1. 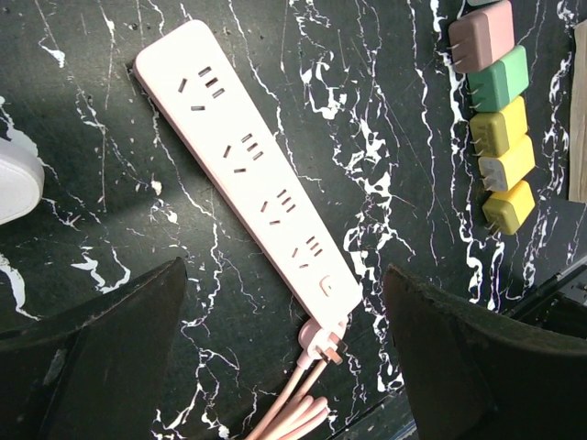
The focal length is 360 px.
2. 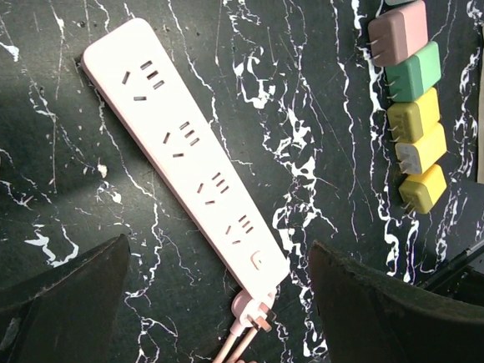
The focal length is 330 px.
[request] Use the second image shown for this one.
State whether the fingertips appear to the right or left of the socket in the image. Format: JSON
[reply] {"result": "right"}
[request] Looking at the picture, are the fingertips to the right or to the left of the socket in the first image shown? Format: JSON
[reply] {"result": "right"}
